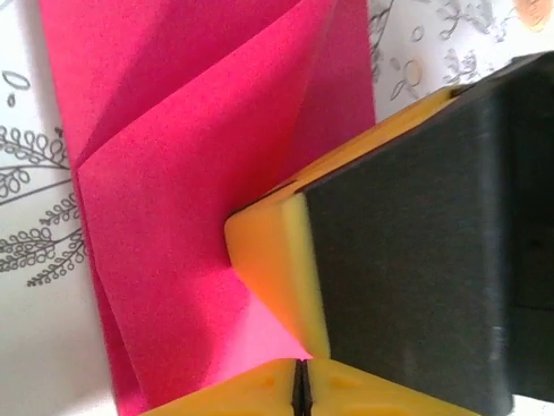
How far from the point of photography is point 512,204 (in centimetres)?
7.2

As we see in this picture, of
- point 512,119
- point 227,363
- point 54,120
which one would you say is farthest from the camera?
point 227,363

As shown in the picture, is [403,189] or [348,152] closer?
[403,189]

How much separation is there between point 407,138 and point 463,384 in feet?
0.151

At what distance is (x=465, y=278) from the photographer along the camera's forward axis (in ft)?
0.241

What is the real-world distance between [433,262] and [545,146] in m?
0.026

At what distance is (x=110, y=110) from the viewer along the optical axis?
96mm

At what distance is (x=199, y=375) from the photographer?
0.113 meters

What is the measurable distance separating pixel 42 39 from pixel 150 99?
0.023 metres

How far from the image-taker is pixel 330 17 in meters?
0.128

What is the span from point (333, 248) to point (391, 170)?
1.8cm

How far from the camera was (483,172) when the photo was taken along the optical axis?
0.223ft

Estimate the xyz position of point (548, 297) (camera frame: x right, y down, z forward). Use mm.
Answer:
(49, 16, 76)

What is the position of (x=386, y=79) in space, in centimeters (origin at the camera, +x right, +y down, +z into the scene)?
(3.7, -4.3, 14.6)

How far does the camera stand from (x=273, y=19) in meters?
0.117

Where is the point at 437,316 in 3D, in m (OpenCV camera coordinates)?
(0.029, 0.019, 0.077)

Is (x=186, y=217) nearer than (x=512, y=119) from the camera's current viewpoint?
No

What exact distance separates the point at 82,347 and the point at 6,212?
33 millimetres

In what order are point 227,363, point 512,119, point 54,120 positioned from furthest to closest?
point 227,363 → point 54,120 → point 512,119

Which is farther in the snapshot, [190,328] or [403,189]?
[190,328]

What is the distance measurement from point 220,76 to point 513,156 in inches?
2.73

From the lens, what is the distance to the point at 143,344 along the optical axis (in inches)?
4.08

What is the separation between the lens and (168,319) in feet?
0.349
